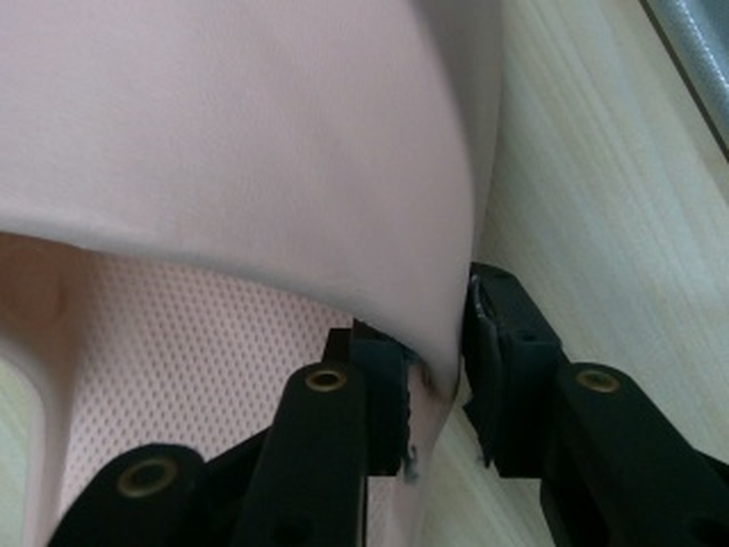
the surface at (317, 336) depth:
132mm
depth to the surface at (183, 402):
133mm
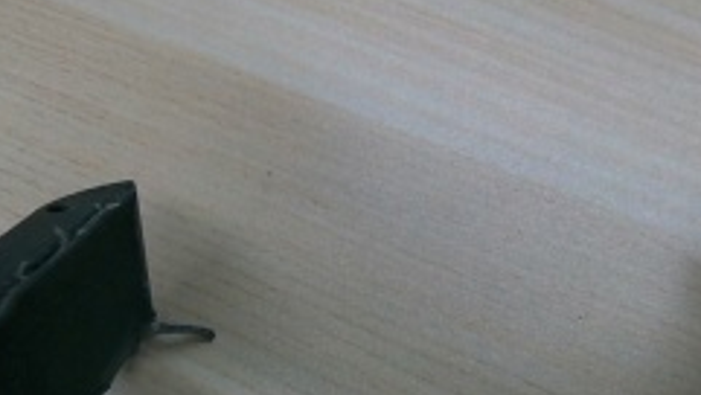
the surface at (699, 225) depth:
101mm
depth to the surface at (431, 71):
117mm
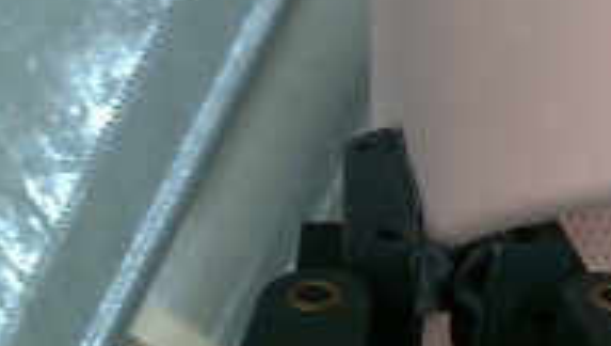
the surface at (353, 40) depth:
349mm
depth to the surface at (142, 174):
369mm
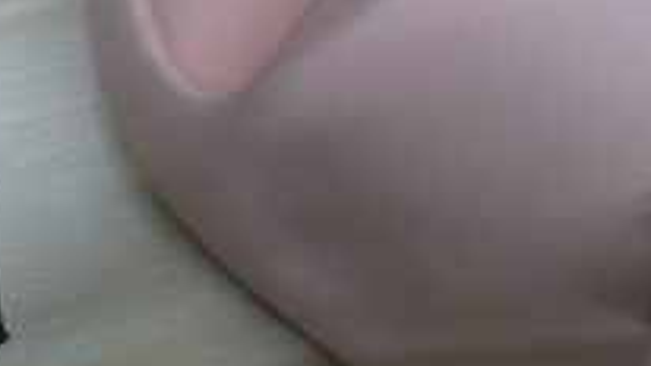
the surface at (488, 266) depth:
120mm
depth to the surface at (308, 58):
124mm
